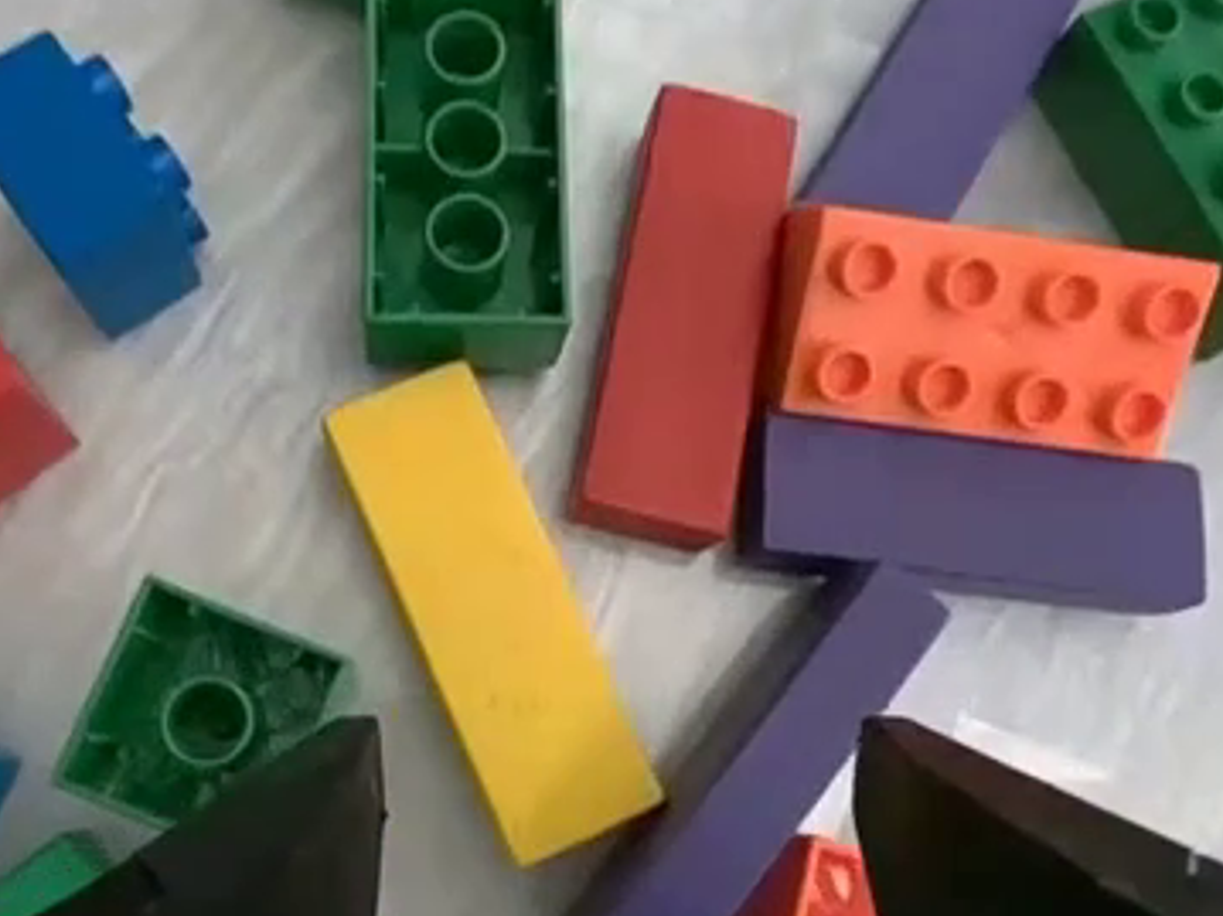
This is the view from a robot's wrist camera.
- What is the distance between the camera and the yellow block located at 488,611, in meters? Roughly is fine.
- 0.17 m
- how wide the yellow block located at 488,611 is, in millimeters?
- 26 mm
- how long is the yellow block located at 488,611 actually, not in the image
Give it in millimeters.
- 76 mm
